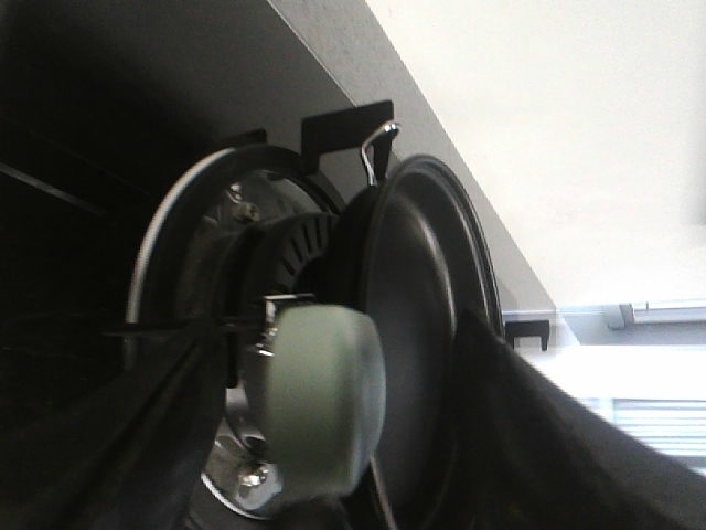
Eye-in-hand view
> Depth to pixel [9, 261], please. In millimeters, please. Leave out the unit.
157
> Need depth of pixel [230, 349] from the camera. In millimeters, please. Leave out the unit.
184
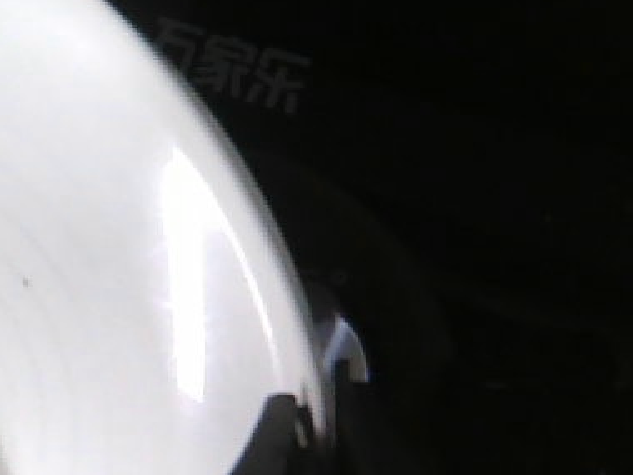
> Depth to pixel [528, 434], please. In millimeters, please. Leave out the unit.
179
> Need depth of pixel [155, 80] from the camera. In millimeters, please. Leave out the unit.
126
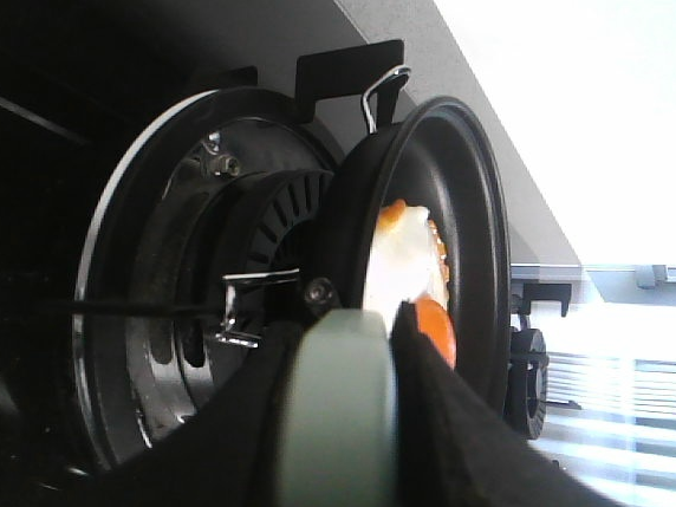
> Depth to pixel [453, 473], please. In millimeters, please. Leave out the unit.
71
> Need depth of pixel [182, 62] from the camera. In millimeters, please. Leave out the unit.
221
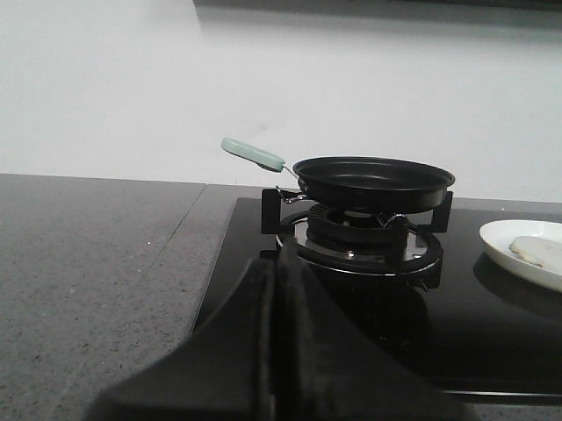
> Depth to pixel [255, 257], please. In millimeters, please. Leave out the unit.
439
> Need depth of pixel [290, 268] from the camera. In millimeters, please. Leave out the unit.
111
